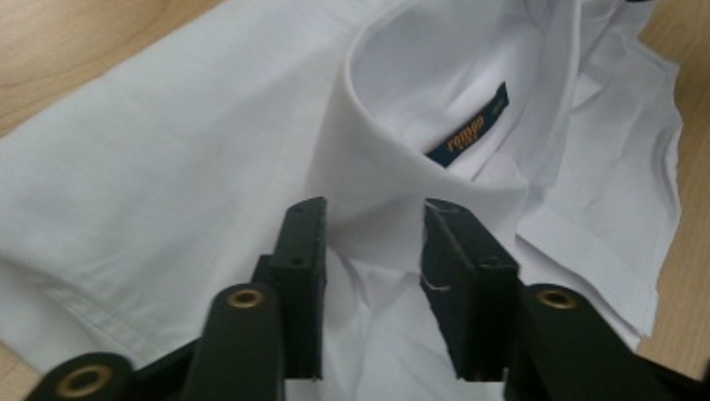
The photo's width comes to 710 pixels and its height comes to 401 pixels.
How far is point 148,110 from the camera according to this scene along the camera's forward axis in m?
0.143

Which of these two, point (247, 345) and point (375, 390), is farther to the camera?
point (375, 390)

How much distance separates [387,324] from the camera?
0.144 metres

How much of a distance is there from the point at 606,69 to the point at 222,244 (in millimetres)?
242

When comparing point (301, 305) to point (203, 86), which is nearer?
point (301, 305)

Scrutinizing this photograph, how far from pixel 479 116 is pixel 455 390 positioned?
0.365 ft

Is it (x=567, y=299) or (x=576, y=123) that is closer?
(x=567, y=299)

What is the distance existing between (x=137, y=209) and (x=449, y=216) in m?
0.094

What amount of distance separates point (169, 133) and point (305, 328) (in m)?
0.102

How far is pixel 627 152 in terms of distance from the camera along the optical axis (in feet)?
0.744

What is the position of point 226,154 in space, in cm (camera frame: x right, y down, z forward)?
(-4.8, -1.7, 15.1)

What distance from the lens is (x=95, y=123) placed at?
0.430 feet

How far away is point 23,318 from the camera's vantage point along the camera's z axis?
130 mm

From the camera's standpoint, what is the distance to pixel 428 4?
146 millimetres

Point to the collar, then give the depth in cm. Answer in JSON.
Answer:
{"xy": [411, 161], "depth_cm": 10.0}

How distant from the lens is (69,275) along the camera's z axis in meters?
0.101

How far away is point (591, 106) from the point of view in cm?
23.2

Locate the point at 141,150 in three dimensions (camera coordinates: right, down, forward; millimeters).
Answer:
(-71, -17, 134)
